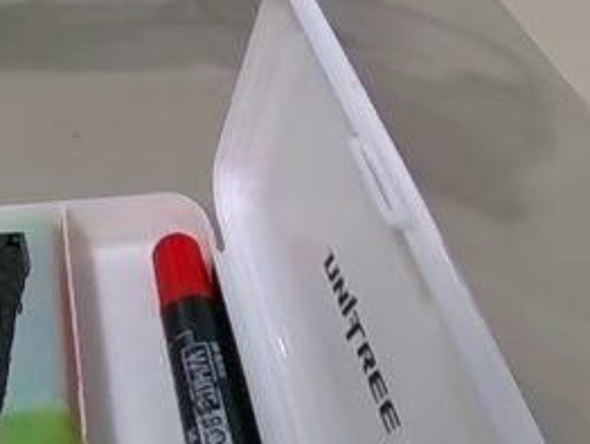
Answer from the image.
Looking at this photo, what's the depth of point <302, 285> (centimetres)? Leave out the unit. 24.0
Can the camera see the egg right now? No
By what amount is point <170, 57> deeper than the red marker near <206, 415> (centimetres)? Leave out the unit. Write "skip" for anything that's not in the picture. 15.2
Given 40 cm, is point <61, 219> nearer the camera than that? Yes
